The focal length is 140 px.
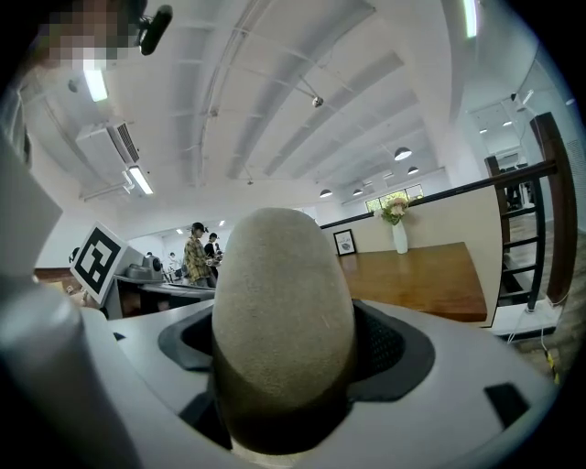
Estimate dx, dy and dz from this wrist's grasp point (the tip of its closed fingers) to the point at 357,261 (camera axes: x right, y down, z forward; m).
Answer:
(0.435, 0.140, 0.736)

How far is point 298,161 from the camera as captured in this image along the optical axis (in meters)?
4.565

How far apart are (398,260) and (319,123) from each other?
3.848 m

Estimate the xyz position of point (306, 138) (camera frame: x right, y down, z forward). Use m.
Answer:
(0.408, -2.672, 3.508)

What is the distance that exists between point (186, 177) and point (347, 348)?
474.5 centimetres

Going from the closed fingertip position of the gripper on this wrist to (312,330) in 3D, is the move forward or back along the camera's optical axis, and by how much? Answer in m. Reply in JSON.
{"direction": "back", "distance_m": 0.033}

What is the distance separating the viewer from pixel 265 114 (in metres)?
2.423

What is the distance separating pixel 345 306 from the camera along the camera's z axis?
82 mm

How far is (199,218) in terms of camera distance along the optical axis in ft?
12.393

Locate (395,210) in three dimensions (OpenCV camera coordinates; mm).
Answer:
(550, -117, 634)

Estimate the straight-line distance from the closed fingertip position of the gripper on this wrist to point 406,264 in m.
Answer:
0.713

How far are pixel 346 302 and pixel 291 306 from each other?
0.123ft

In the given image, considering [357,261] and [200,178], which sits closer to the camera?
[357,261]

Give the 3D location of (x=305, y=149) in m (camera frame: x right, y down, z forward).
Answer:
(0.428, -2.644, 4.042)

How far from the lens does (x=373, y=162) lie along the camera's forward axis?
4.852 m

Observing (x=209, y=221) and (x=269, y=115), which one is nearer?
(x=269, y=115)

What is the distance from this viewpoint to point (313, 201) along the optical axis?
5608 millimetres

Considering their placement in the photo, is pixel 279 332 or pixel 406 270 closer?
pixel 279 332

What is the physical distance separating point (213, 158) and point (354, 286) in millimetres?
4110

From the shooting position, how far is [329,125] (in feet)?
10.374

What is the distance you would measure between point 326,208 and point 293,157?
8.440ft

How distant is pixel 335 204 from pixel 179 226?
602.0cm

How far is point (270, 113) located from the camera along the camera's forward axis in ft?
7.779

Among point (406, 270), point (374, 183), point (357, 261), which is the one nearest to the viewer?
point (406, 270)

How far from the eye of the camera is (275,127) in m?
2.898

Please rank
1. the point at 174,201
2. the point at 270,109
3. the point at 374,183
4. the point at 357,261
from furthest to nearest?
the point at 374,183
the point at 174,201
the point at 270,109
the point at 357,261

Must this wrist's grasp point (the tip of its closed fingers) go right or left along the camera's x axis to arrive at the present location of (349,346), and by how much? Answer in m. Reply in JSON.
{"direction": "right", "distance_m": 0.045}
